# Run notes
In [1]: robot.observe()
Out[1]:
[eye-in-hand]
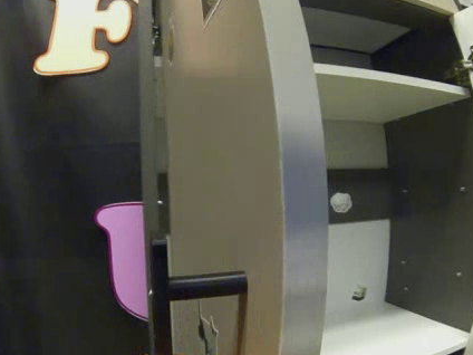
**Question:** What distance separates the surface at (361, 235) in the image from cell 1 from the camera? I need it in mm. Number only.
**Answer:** 704

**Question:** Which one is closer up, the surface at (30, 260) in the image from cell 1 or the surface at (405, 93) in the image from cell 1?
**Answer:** surface at (405, 93) in the image from cell 1

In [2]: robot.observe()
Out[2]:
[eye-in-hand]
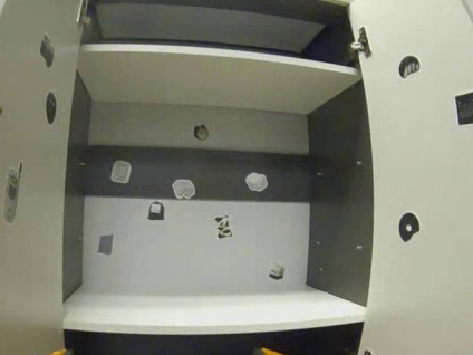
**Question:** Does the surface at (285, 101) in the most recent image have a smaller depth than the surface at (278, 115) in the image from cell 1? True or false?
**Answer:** false

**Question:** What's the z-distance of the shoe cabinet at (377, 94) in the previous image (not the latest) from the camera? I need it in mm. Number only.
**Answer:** 492

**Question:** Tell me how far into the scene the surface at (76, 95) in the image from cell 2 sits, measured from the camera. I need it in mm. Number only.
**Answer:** 521

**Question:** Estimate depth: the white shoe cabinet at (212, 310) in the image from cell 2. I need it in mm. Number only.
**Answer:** 543

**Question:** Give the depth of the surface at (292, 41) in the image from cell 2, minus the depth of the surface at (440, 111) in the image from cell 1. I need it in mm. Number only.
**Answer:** 200

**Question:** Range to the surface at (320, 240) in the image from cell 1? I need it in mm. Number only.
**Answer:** 107

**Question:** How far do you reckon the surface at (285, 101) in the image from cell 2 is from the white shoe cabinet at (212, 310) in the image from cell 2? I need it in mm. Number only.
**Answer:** 482

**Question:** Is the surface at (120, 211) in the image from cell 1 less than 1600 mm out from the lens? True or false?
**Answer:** true

